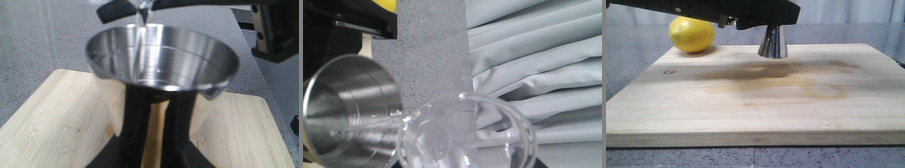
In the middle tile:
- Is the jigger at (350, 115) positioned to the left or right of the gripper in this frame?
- Left, as far as I can tell.
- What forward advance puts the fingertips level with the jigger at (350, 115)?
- The jigger at (350, 115) is 0.011 m ahead.
